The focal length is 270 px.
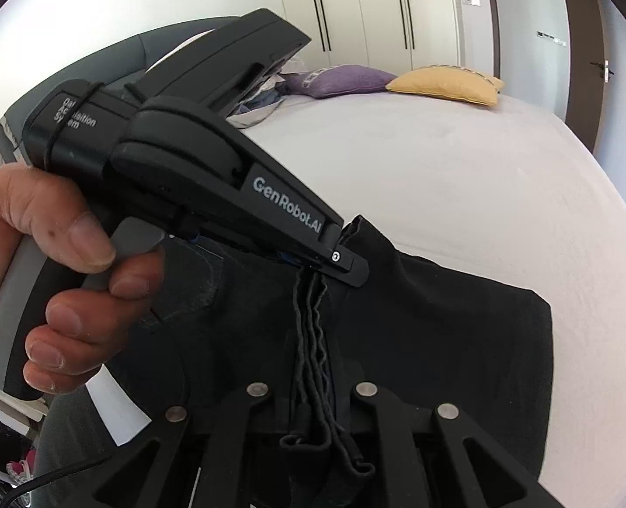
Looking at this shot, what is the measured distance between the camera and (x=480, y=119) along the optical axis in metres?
0.55

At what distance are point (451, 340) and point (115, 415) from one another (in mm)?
280

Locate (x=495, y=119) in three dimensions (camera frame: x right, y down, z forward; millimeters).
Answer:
(509, -386, 555)

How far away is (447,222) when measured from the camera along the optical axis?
0.27m

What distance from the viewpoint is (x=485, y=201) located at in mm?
288

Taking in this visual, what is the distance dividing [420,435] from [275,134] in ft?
2.19

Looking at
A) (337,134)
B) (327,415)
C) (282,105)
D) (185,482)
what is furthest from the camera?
(282,105)

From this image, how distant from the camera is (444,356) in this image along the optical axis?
144mm

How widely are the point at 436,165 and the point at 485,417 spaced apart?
0.36 m

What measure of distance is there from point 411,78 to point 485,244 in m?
0.89

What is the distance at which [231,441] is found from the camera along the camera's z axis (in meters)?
0.06

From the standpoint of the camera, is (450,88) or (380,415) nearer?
(380,415)

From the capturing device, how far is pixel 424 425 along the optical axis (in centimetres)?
6.5

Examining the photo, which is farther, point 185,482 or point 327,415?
point 327,415

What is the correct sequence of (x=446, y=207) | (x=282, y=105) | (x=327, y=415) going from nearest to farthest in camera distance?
(x=327, y=415)
(x=446, y=207)
(x=282, y=105)

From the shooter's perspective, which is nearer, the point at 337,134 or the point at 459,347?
the point at 459,347

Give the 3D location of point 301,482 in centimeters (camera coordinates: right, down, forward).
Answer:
(-0.3, 7.5, 6.5)

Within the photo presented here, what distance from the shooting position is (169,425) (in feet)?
0.19

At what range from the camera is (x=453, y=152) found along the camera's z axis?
0.40 m

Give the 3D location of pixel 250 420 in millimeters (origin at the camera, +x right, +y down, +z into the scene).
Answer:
(-19, 50, 68)

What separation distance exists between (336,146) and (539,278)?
16.01 inches

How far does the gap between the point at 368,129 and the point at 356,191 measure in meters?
0.28

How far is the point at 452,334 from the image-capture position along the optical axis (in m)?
0.15
